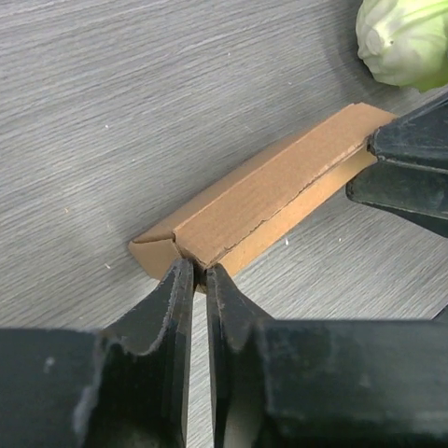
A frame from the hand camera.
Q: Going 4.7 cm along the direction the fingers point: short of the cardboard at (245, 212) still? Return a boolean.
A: False
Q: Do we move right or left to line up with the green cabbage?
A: Right.
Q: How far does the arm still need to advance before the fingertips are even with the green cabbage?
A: Approx. 18.7 cm.
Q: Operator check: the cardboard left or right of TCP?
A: Right.
